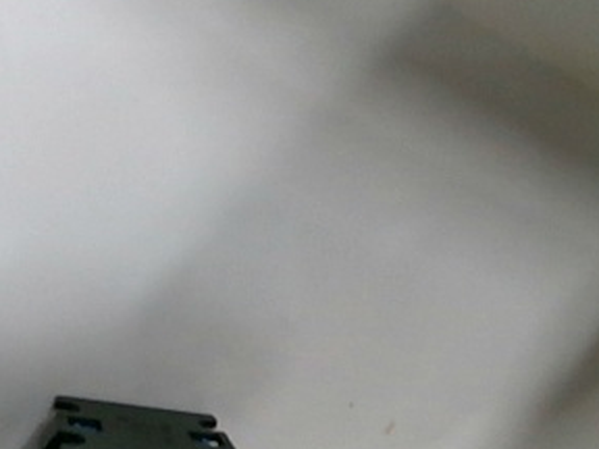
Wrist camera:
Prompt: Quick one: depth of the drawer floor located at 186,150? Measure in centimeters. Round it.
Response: It's about 16 cm away.

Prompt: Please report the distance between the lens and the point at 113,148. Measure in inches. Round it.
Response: The camera is 6 in from the point at 113,148.

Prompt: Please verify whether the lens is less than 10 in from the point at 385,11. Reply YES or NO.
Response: YES

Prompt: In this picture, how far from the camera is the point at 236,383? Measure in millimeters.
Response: Approximately 167 mm.

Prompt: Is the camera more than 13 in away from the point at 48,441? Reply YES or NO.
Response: NO

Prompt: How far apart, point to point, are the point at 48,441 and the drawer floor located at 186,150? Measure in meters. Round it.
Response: Roughly 0.06 m.

